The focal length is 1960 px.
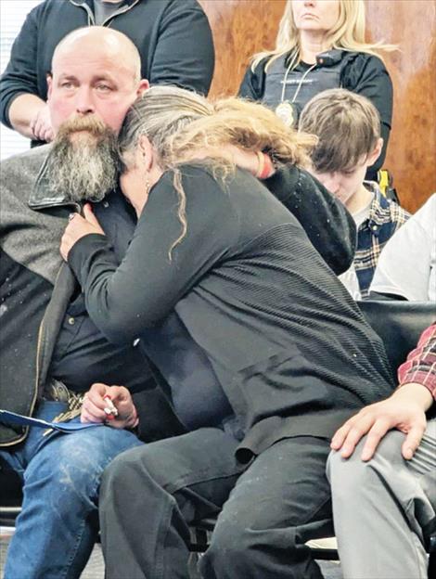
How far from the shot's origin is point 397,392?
11.8 ft

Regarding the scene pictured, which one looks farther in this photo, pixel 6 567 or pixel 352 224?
pixel 352 224

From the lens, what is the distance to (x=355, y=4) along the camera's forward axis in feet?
24.4

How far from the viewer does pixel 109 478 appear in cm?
367

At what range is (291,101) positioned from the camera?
23.9ft

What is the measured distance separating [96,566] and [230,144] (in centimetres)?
192

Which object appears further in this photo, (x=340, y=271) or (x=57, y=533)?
(x=340, y=271)

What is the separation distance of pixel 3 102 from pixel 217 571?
2946 mm

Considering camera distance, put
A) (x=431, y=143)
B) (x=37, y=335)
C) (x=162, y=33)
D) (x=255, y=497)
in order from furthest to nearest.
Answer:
(x=431, y=143) → (x=162, y=33) → (x=37, y=335) → (x=255, y=497)

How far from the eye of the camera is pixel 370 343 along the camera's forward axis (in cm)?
392

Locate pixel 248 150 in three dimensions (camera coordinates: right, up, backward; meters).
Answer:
(0.06, 0.29, -4.13)

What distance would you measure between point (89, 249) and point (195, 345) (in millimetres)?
421

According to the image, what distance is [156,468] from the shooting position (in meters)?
3.65

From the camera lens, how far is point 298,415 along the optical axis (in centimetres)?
368

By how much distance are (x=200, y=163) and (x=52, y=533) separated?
0.80 metres

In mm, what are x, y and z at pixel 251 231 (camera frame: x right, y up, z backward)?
(66, 114, -3846)

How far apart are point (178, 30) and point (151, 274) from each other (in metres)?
2.31

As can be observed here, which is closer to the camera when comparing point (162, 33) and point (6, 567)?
point (6, 567)

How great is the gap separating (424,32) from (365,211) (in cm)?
309

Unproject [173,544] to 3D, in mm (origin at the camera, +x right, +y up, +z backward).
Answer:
(-80, -465, -3576)

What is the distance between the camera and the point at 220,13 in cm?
917

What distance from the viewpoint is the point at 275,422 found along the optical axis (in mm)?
3643

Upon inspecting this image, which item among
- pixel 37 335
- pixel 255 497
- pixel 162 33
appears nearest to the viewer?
pixel 255 497
